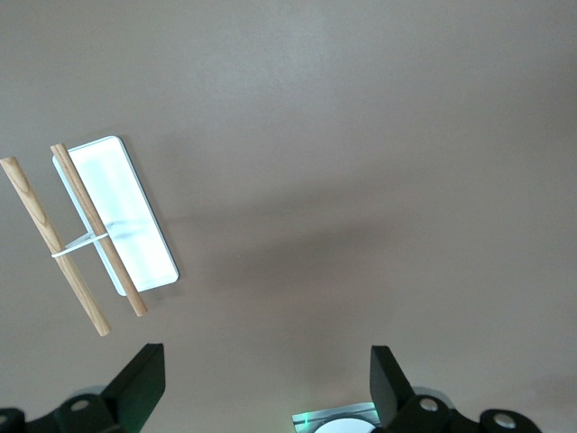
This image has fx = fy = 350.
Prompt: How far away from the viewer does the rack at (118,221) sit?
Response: 0.54 m

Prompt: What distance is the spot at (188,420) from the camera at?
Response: 0.65 m

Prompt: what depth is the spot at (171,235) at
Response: 0.55 m

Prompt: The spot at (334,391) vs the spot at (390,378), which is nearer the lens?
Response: The spot at (390,378)

